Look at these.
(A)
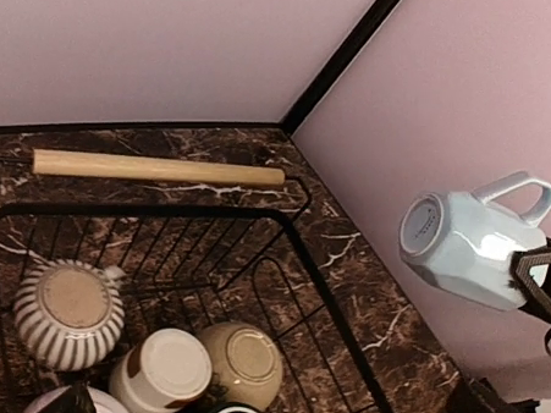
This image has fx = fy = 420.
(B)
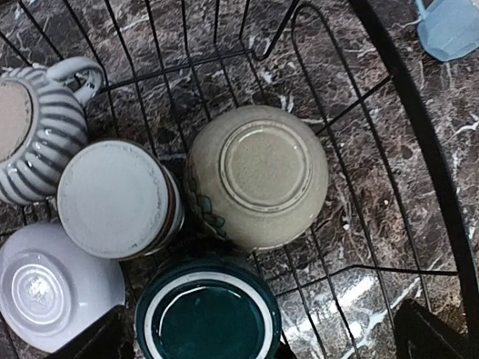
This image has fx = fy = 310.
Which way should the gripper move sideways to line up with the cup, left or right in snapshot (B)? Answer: right
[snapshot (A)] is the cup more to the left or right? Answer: left
